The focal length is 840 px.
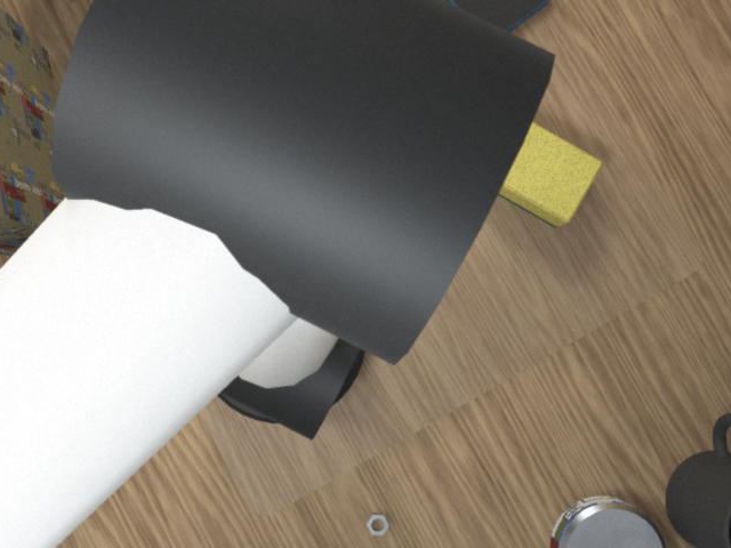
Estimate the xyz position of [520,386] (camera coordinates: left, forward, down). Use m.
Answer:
(-0.129, 0.704, 0.094)

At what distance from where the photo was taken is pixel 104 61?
0.690 feet

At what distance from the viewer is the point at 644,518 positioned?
667 millimetres

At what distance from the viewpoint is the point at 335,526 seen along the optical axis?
692 mm

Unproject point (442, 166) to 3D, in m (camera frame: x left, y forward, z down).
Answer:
(-0.019, 0.210, -0.027)

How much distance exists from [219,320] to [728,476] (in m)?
0.51

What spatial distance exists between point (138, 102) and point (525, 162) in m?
0.50

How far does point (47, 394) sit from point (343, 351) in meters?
0.32

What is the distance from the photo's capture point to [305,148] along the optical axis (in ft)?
0.69

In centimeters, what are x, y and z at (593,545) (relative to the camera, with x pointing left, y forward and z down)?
(-17.8, 66.3, 21.2)

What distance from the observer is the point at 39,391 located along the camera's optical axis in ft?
0.80

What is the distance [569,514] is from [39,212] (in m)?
0.47

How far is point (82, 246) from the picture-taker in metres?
0.24

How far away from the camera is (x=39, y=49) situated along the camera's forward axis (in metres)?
0.68

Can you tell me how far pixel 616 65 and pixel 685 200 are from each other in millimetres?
128

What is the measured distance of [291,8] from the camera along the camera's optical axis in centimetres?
21.4

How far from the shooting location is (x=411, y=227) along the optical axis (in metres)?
0.21

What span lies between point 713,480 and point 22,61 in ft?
2.01
